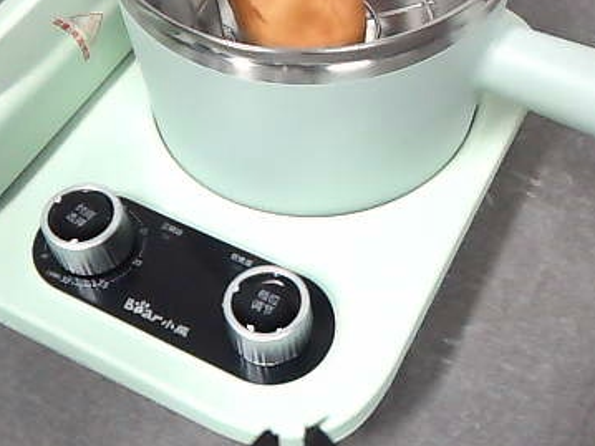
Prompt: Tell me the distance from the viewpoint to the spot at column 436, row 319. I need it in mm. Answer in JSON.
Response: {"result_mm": 354}

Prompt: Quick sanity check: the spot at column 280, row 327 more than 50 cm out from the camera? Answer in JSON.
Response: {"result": false}

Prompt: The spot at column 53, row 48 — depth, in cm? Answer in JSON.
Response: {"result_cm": 33.8}

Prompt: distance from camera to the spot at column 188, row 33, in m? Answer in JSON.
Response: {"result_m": 0.256}

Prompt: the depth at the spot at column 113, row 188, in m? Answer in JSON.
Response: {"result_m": 0.334}

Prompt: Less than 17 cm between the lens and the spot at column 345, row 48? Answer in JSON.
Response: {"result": false}

